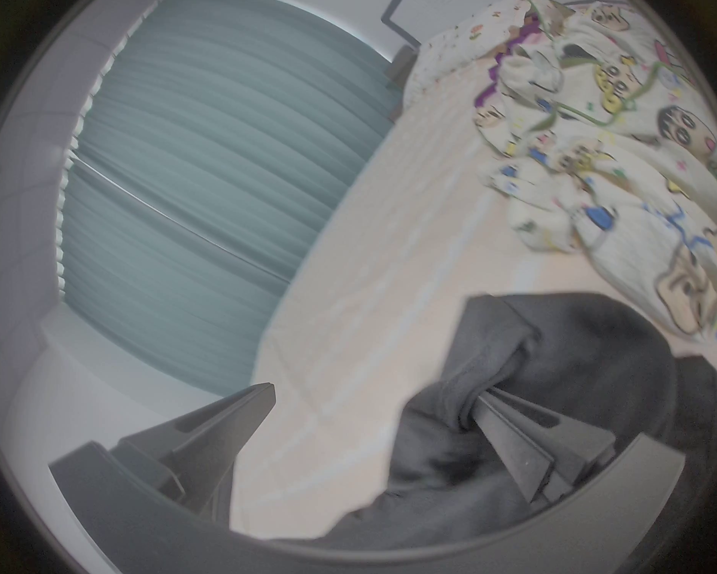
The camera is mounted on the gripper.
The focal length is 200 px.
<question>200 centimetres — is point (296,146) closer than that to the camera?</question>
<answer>Yep</answer>
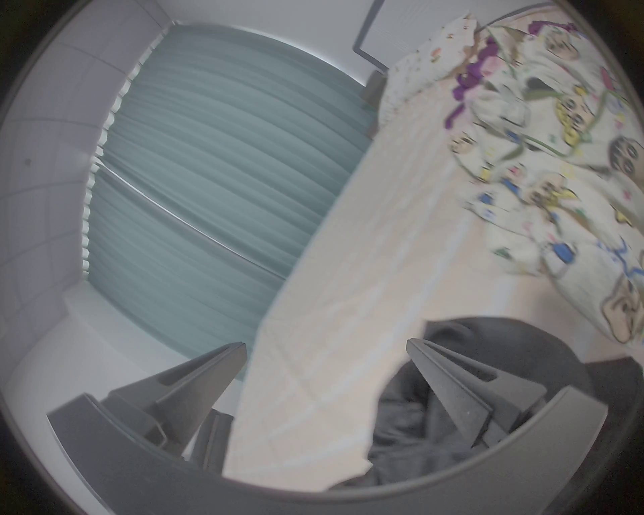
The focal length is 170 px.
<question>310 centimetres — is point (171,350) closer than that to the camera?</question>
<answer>Yep</answer>
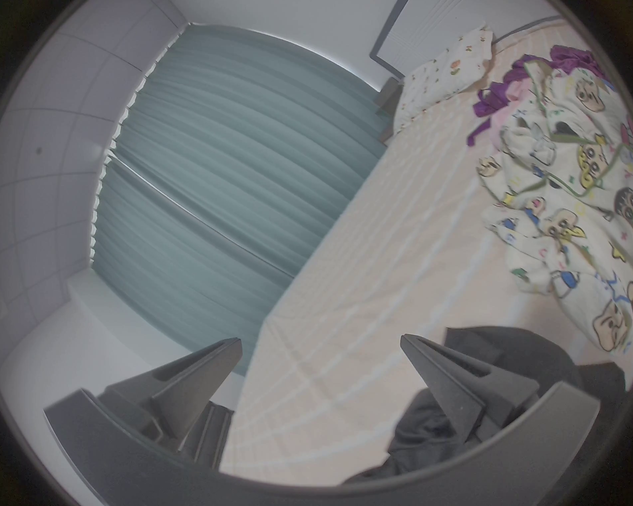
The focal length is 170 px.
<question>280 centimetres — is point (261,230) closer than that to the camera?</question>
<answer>Yep</answer>
